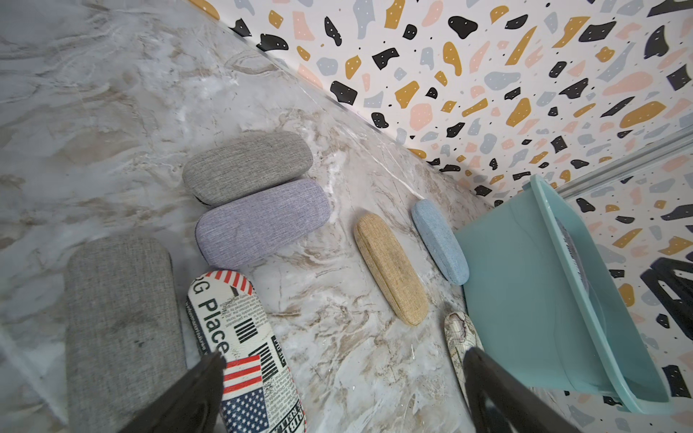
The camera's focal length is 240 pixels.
The straight-line distance between the gripper tips and the newspaper-print case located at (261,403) is 15 cm.
